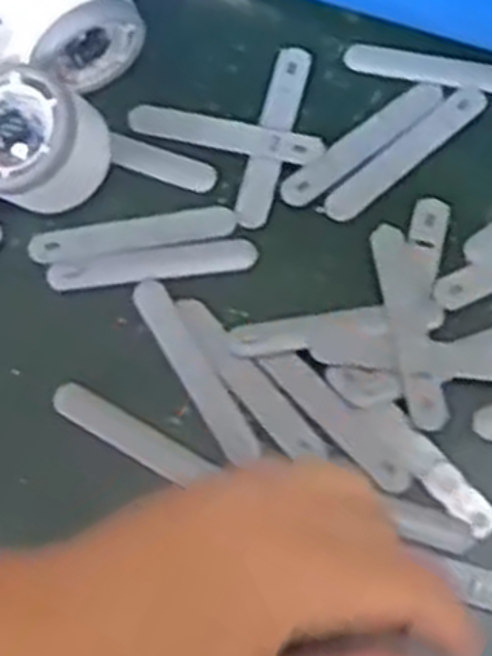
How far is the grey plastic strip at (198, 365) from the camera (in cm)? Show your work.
Opposite edges: (140, 282), (251, 463)
Actual size ≈ 9.5 cm
Size in the image = √((251 − 140)² + (463 − 282)²) = 212 px
Focal length ≈ 1140 px
Depth = focal length × actual size ÷ size in the image = 1140 × 9.5 ÷ 212 = 51.1 cm
